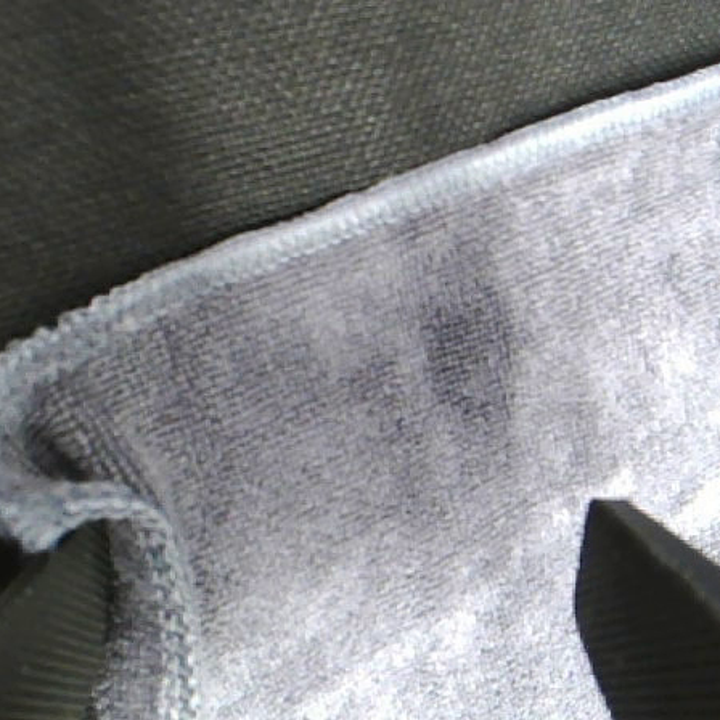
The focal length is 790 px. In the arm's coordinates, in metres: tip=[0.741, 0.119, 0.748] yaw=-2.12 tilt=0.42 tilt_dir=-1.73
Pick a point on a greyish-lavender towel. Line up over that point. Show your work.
Greyish-lavender towel: pixel (343, 426)
Going straight down, the gripper lands at: (314, 528)
Error right in the picture: about 0.005 m
Error up in the picture: about 0.016 m
Picture right, in the arm's axes = (cos(yaw), sin(yaw)) = (cos(-2.12), sin(-2.12)) = (-0.522, -0.853)
Picture up, in the arm's axes = (-sin(yaw), cos(yaw)) = (0.853, -0.522)
Move = error right * picture right + error up * picture up = 0.005 * (-0.522, -0.853) + 0.016 * (0.853, -0.522) = (0.011, -0.013) m
Target = tip + move = (0.741, 0.119) + (0.011, -0.013) = (0.752, 0.106) m
Length of the move = sqrt(0.011^2 + (-0.013)^2) = 0.017 m
Lined up before the move (within 0.02 m)? 0.017 < 0.02, so yes
